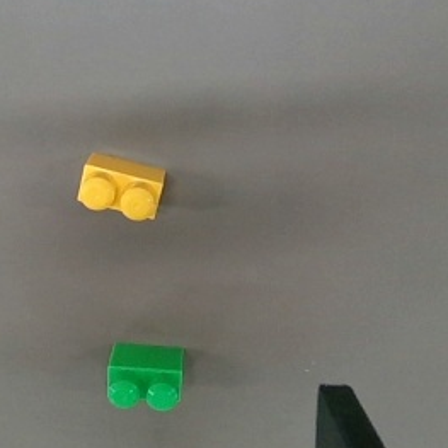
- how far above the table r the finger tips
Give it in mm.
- 376mm
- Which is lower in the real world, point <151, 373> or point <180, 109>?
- point <180, 109>
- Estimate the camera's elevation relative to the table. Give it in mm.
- 518mm
